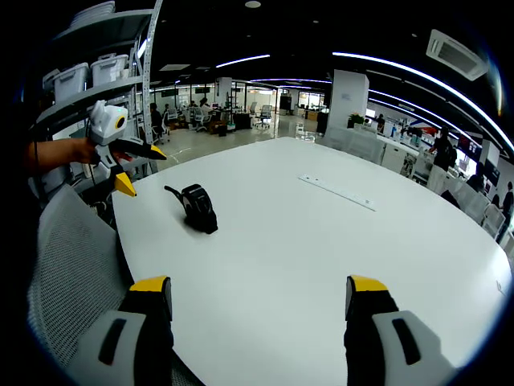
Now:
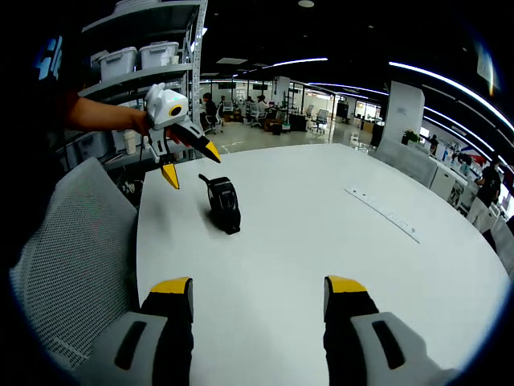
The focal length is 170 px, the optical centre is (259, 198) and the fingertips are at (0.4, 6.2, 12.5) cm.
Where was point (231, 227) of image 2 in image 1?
[210, 227]
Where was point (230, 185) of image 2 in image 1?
[203, 190]
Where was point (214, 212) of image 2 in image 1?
[190, 217]
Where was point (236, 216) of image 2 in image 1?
[212, 217]
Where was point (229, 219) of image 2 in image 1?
[206, 221]
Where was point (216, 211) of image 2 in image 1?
[192, 216]
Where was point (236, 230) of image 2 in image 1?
[215, 229]
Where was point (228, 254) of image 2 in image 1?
[213, 251]
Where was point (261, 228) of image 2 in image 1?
[236, 226]
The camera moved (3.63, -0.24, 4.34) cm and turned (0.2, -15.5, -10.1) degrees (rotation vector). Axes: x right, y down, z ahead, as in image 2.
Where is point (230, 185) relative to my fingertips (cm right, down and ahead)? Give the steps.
Same point in image 1: (203, 190)
Lens distortion: too large to triangulate
Depth: about 31.7 cm
Right of the camera: about -5.5 cm
Down from the camera: about -2.6 cm
Offset = (right, down, depth) - fingertips = (-5.5, -2.6, 31.7) - (0.4, 6.2, 12.5) = (-5.9, -8.8, 19.2) cm
Would closing now pinch that exact spot? no
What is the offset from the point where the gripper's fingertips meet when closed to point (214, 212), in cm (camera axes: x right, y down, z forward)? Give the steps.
Same point in image 1: (190, 217)
Lens distortion: too large to triangulate
Depth: about 34.4 cm
Right of the camera: about -9.4 cm
Down from the camera: about 2.9 cm
Offset = (right, down, depth) - fingertips = (-9.4, 2.9, 34.4) - (0.4, 6.2, 12.5) = (-9.8, -3.3, 21.9) cm
Would closing now pinch that exact spot? no
